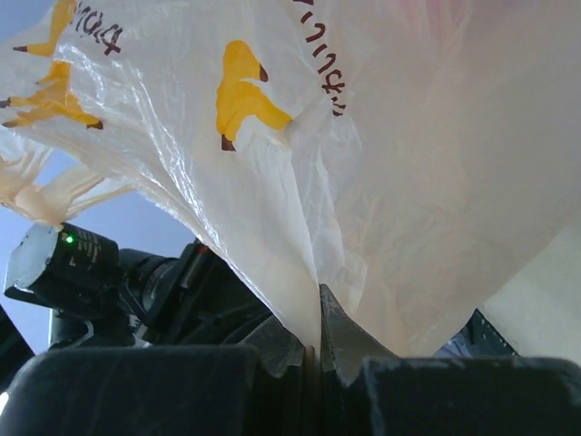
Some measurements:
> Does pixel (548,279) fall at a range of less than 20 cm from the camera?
Nope
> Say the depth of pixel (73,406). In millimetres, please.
32
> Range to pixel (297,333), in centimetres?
9.5
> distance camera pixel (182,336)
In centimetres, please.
28.4
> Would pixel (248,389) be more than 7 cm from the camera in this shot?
Nope
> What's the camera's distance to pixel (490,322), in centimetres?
49.0
